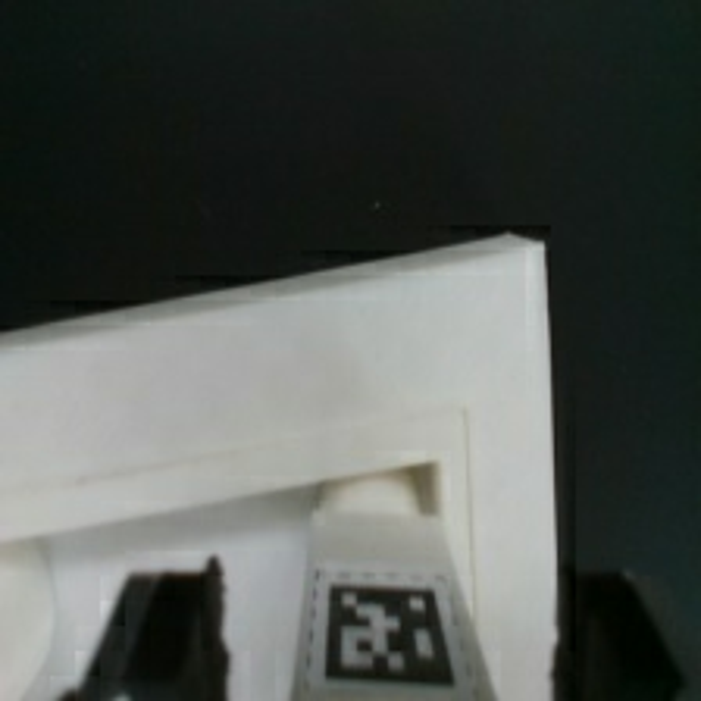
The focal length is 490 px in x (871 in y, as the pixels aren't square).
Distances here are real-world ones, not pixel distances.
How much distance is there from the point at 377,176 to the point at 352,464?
49mm

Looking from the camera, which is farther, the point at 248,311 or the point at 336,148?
the point at 336,148

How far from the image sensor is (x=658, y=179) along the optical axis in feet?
0.47

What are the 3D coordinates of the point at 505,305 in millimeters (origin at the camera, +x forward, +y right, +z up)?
(119, 36, 5)

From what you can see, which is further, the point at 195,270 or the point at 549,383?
the point at 195,270

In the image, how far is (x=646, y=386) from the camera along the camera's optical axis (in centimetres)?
14.8

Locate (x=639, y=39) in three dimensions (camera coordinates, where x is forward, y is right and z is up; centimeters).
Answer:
(13.9, 8.0, 4.8)

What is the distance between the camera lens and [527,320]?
119 millimetres

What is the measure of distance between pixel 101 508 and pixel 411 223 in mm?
93

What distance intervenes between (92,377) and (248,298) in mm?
40

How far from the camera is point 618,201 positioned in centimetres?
14.3

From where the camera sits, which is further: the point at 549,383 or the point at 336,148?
the point at 336,148

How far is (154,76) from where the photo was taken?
0.14 m

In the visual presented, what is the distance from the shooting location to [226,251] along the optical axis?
0.15 metres

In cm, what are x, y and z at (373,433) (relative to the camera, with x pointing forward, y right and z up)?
(12.2, 0.5, -1.2)

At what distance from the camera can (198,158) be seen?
0.14 meters

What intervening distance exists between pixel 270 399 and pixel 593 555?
10.4 cm

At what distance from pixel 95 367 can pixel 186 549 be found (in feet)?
0.15

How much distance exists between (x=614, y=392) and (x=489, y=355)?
0.05 metres

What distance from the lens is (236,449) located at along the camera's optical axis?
12.3 centimetres

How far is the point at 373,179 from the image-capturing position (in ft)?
0.47
